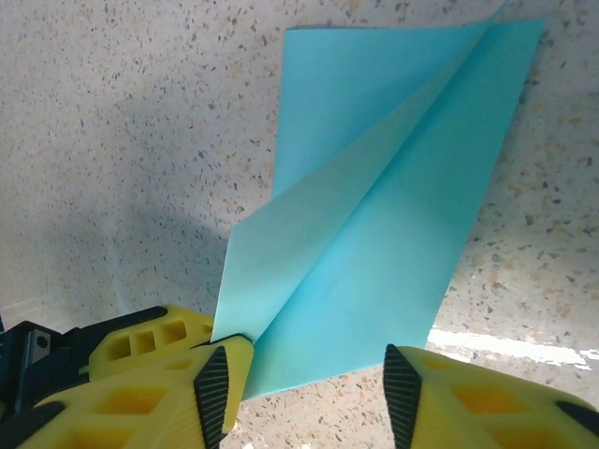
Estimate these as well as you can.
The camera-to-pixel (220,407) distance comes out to 8.6 cm.
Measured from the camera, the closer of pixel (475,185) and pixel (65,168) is pixel (475,185).
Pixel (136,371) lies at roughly 7.4 cm from the camera.
